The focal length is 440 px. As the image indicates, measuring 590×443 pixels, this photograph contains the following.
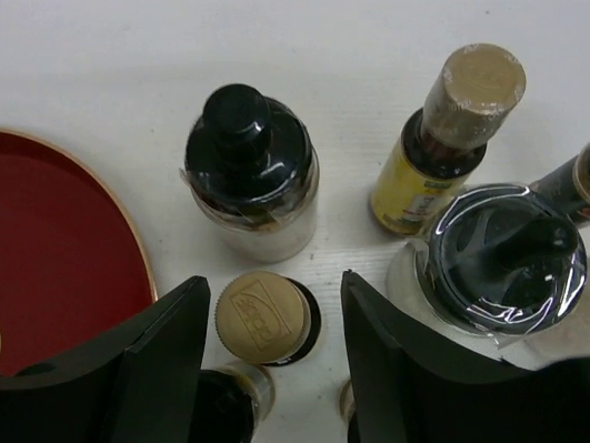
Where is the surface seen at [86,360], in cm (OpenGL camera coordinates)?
(-3.8, -2.5, -7.7)

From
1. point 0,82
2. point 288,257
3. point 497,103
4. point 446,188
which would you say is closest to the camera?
point 497,103

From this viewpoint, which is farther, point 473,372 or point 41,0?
point 41,0

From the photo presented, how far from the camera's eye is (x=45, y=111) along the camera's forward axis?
32.6 cm

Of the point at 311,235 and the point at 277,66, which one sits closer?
the point at 311,235

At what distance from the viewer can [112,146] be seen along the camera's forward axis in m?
0.315

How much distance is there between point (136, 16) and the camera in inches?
13.55

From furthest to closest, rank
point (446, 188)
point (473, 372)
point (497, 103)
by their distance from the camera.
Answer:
point (446, 188), point (497, 103), point (473, 372)

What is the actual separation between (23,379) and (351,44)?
0.317 m

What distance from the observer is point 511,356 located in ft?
0.871

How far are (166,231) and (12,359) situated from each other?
0.128 m

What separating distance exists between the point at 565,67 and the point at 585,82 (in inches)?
0.69

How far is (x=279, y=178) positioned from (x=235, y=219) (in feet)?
0.101

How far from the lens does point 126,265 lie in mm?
286

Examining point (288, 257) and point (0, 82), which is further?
point (0, 82)

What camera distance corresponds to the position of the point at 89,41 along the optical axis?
0.340 metres

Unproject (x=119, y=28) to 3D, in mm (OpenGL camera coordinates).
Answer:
(-139, 152, -342)

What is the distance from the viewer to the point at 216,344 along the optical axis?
275 millimetres

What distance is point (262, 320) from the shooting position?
0.130m

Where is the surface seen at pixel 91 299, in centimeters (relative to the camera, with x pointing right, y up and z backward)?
(-13.4, -5.1, -28.3)

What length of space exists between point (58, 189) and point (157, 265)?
9.3 centimetres

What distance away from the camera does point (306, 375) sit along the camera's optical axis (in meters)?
0.268
